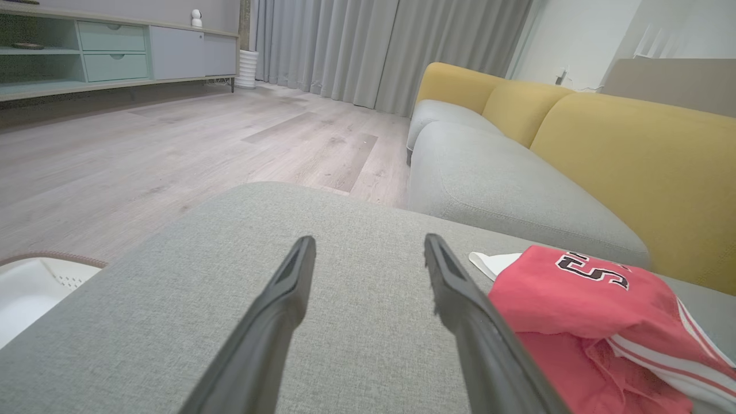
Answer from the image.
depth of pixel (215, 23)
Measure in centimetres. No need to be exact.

Somewhere near 265cm.

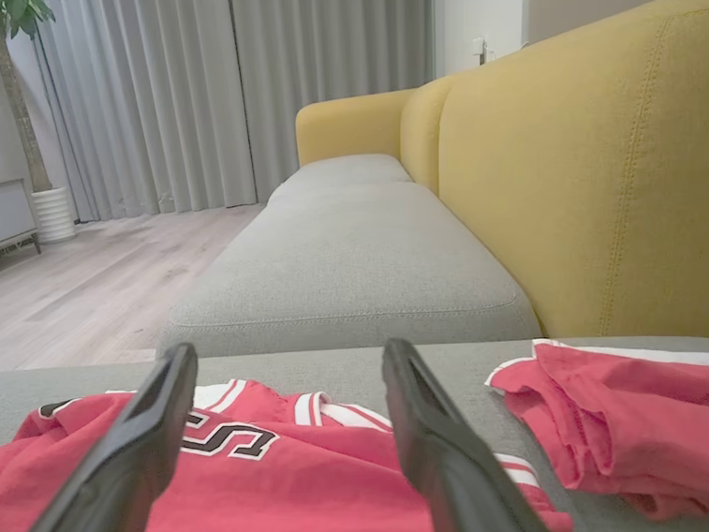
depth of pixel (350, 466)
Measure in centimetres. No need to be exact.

Somewhere near 22cm.

